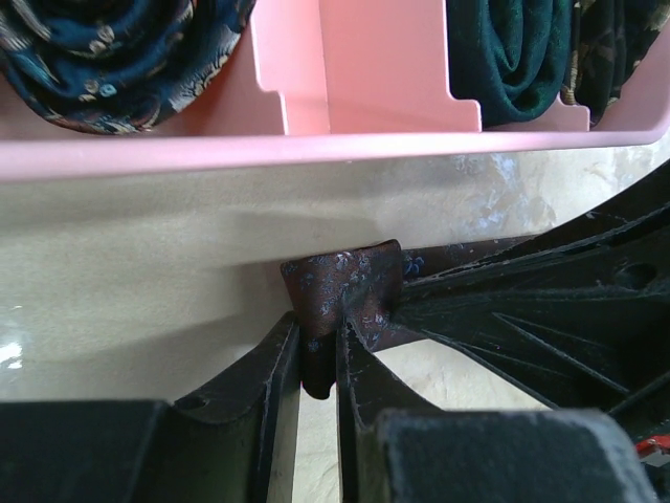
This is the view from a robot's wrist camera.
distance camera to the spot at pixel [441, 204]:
8.6 inches
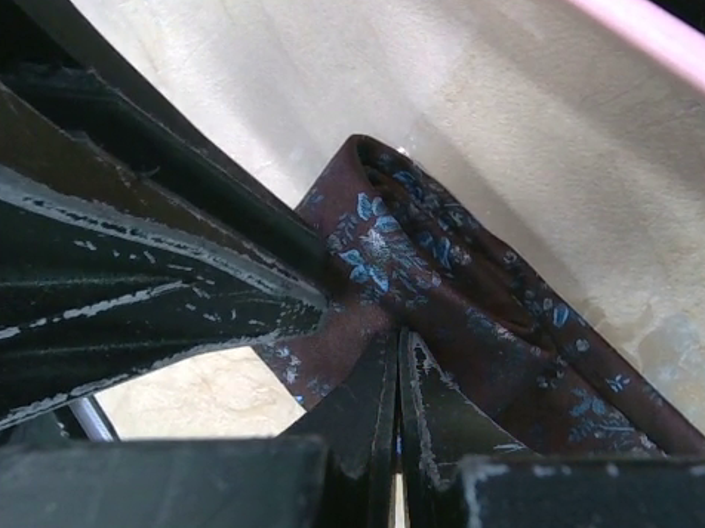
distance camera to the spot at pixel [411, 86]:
7.3 inches
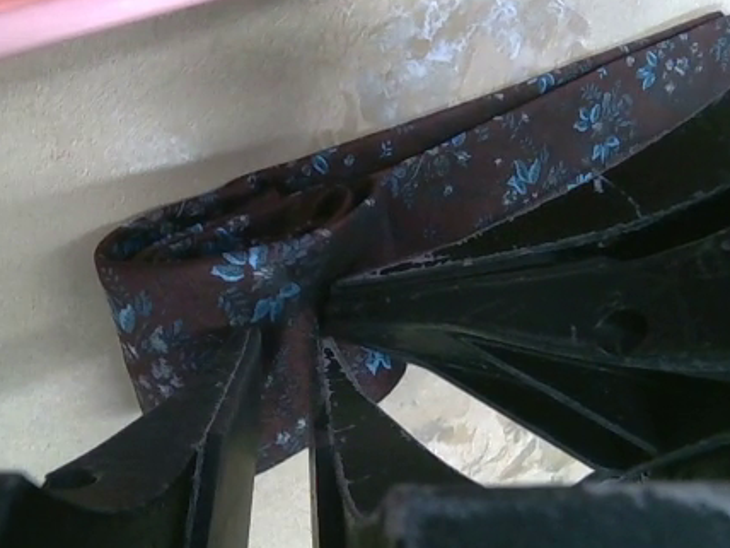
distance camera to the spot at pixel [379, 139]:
8.1 inches
